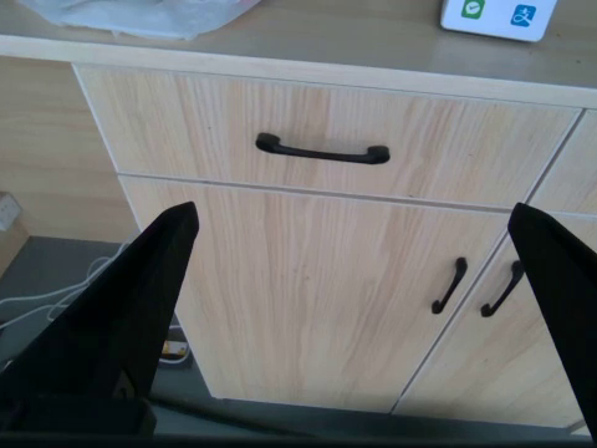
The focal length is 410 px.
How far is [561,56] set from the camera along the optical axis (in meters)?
0.33

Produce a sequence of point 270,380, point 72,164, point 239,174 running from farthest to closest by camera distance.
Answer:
point 72,164 > point 270,380 > point 239,174

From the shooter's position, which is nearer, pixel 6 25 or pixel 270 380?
pixel 6 25

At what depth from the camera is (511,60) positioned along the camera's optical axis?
0.33 m

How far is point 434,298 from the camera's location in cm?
54.8

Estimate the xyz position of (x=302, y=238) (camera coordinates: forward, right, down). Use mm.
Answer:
(481, 6, 17)

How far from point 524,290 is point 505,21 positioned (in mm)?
331

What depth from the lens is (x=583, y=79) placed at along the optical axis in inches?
12.22

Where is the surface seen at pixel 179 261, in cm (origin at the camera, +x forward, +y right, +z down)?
(11.6, -3.3, 1.1)

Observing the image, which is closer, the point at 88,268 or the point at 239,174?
the point at 239,174

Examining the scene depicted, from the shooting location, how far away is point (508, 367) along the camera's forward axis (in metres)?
0.69

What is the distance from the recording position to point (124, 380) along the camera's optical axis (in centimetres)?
8.6

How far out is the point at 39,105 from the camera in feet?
3.16

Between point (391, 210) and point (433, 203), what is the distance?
4.4 cm

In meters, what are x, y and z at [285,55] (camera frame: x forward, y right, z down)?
(0.326, -0.009, -0.132)

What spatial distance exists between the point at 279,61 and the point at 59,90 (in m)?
0.80

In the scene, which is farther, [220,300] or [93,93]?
[220,300]

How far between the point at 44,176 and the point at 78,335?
123.4 cm

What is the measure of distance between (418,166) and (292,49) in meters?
0.15

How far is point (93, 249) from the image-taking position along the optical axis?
1300 millimetres

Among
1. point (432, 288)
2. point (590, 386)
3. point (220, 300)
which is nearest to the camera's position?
point (590, 386)

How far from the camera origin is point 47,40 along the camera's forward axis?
0.34 metres
